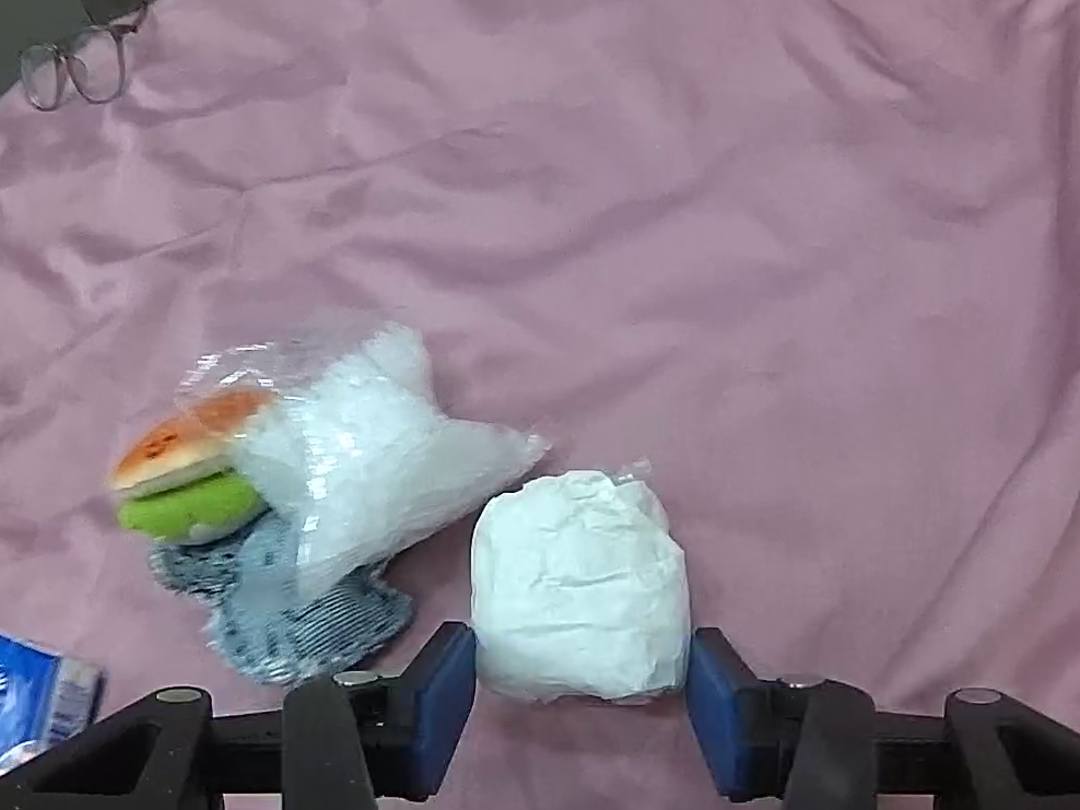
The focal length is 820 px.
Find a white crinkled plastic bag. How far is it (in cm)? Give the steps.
Location: (578, 566)
Opposite edges: (580, 471), (580, 694)
Size in the image = 694 - 471 = 223 px
Actual size ~ 4.0 cm
Depth = focal length * actual size / size in the image = 820 * 4.0 / 223 = 14.7 cm
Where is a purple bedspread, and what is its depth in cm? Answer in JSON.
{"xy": [992, 270], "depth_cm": 21.7}
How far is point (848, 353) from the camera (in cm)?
21.1
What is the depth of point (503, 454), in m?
0.191
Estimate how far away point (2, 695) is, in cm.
19.1
